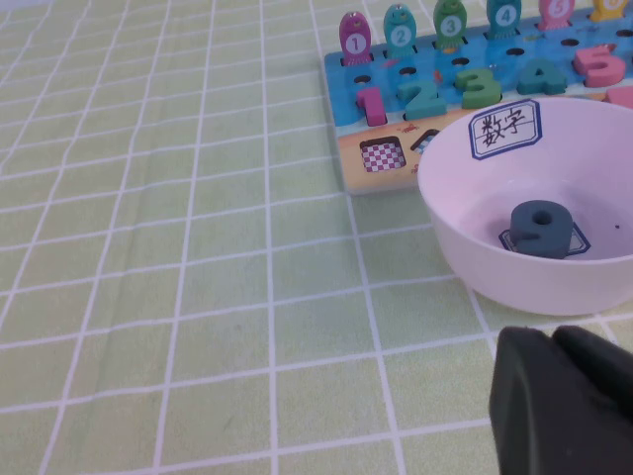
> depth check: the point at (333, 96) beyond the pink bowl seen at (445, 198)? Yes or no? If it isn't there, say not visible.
yes
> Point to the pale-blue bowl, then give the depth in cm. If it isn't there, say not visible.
not visible
